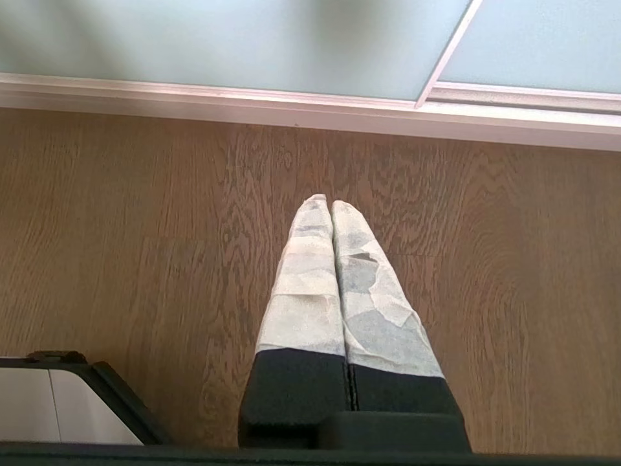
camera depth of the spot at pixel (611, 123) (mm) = 721
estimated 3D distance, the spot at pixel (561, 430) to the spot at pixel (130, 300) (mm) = 734
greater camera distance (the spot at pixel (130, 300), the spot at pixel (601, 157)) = spot at pixel (601, 157)
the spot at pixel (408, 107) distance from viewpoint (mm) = 710
